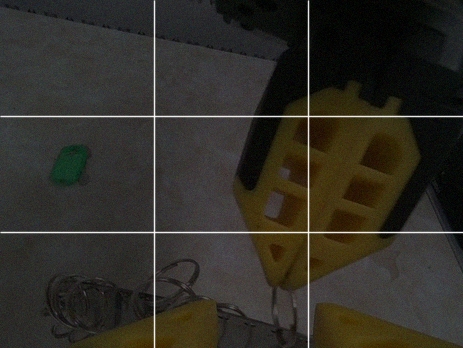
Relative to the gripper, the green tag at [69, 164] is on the left.
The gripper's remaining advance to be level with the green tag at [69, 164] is 0.202 meters.
